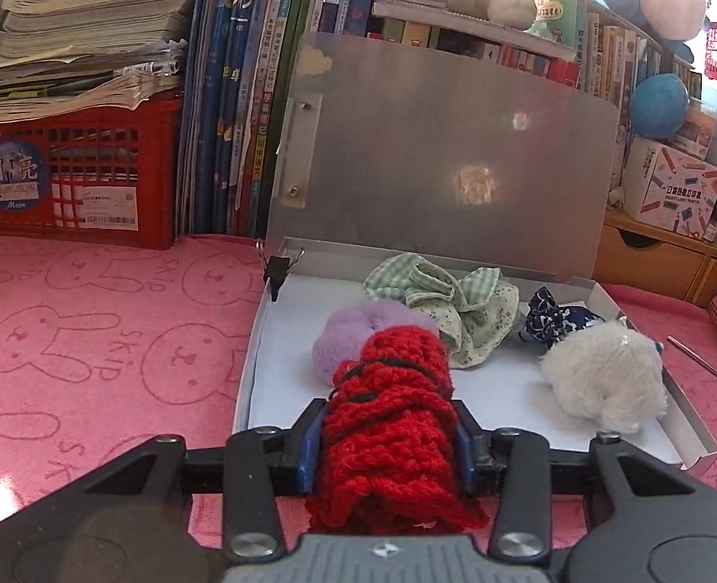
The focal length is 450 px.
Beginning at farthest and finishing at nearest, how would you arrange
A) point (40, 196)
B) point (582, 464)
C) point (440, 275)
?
point (40, 196) → point (440, 275) → point (582, 464)

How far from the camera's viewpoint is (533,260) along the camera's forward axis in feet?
1.322

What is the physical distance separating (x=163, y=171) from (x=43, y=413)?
233 millimetres

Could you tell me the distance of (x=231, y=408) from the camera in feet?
0.796

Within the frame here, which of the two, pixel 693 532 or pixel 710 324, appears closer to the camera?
pixel 693 532

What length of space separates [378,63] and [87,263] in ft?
1.011

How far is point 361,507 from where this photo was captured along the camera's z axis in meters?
0.103

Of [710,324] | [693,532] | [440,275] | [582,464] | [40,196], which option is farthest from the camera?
[710,324]

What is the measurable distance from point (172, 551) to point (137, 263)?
1.156ft

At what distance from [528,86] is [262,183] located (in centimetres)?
26.2

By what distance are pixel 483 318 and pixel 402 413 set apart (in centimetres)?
22.0

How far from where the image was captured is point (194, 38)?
0.318 metres

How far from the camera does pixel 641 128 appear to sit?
1.341 ft

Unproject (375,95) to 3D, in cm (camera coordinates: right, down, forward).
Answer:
(1.3, -17.0, 36.7)

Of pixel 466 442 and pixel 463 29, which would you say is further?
pixel 463 29

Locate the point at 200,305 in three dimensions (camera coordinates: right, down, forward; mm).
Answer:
(-119, 10, 324)

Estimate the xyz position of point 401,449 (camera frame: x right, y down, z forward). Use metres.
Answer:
(0.010, 0.039, 0.108)

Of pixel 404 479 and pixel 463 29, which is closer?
pixel 404 479

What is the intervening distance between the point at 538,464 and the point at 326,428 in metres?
0.058

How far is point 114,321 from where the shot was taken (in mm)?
289

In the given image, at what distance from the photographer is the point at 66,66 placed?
276 mm

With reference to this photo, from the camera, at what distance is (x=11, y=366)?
227mm

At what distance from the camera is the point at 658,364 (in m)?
0.254
